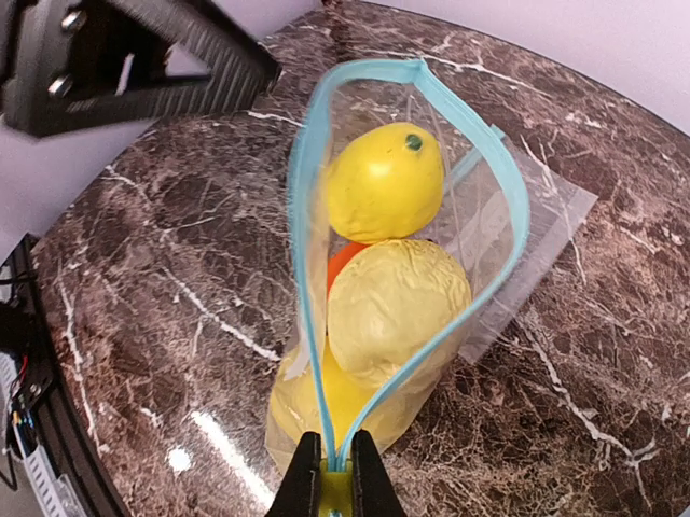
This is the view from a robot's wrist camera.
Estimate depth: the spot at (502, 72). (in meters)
0.389 meters
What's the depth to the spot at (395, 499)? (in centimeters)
6.2 centimeters
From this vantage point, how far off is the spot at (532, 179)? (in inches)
12.3 inches
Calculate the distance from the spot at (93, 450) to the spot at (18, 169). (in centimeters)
43.2 centimeters
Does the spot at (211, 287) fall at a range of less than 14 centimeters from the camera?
no
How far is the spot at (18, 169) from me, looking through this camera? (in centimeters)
41.2 centimeters
